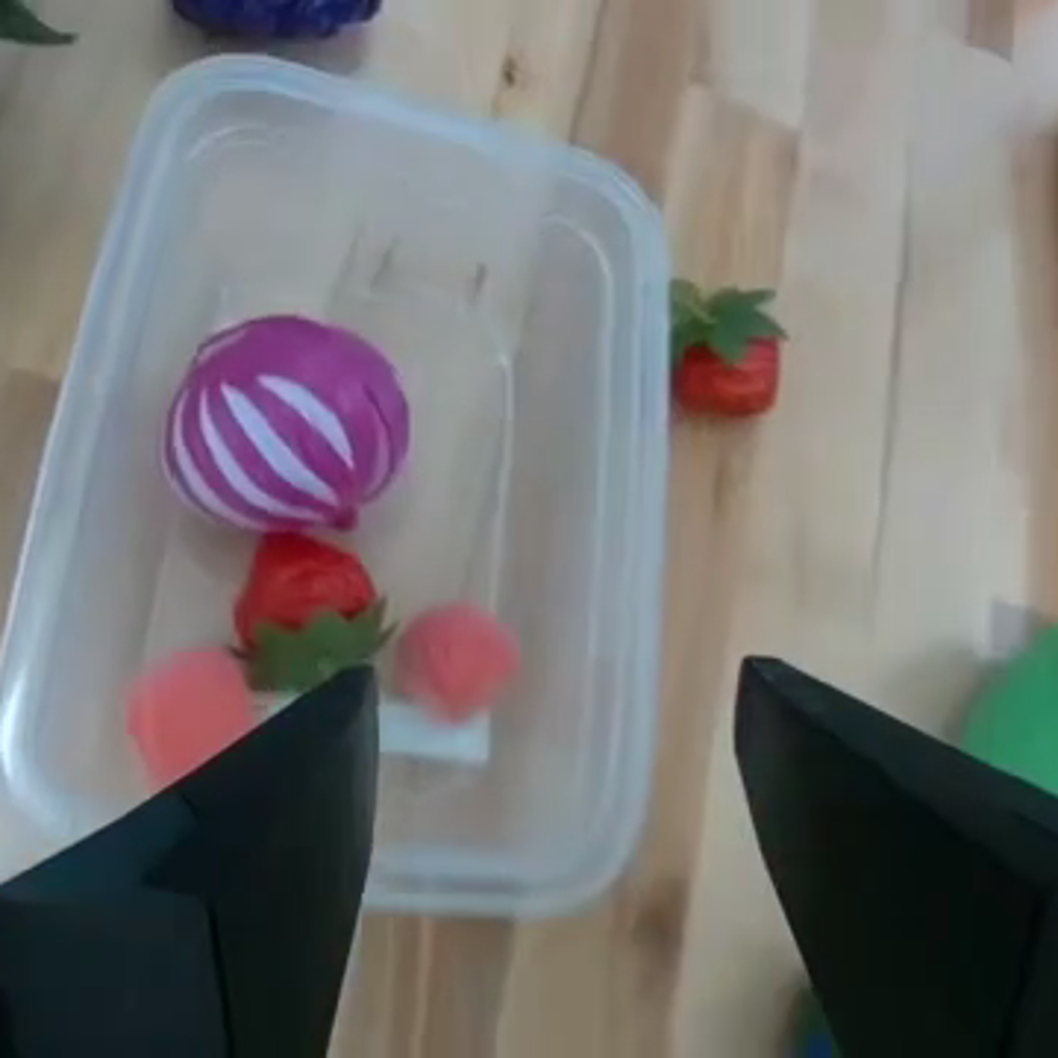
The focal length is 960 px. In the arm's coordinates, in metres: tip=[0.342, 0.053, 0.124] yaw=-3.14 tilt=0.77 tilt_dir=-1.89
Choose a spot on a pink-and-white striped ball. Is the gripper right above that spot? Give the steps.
Pink-and-white striped ball: pixel (286, 418)
Going straight down, the gripper lands at: (355, 809)
Offset right in the picture: about -0.028 m
Offset up in the picture: about 0.069 m
Picture right, in the arm's axes = (cos(yaw), sin(yaw)) = (cos(-3.14), sin(-3.14)) = (-1.000, -0.002)
Picture up, in the arm's axes = (-sin(yaw), cos(yaw)) = (0.002, -1.000)
Move = offset right * picture right + offset up * picture up = -0.028 * (-1.000, -0.002) + 0.069 * (0.002, -1.000) = (0.028, -0.069) m
Target = tip + move = (0.342, 0.053) + (0.028, -0.069) = (0.370, -0.016) m
Length of the move = sqrt(0.028^2 + (-0.069)^2) = 0.074 m
Lined up (within 0.02 m)? 0.074 >= 0.02, so no
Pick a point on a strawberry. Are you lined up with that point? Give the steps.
Strawberry: pixel (304, 598)
Going straight down, the gripper lands at: (355, 809)
Offset right in the picture: about -0.019 m
Offset up in the picture: about 0.039 m
Picture right, in the arm's axes = (cos(yaw), sin(yaw)) = (cos(-3.14), sin(-3.14)) = (-1.000, -0.002)
Picture up, in the arm's axes = (-sin(yaw), cos(yaw)) = (0.002, -1.000)
Move = offset right * picture right + offset up * picture up = -0.019 * (-1.000, -0.002) + 0.039 * (0.002, -1.000) = (0.019, -0.039) m
Target = tip + move = (0.342, 0.053) + (0.019, -0.039) = (0.361, 0.014) m
Length of the move = sqrt(0.019^2 + (-0.039)^2) = 0.043 m
Lined up (within 0.02 m)? 0.043 >= 0.02, so no
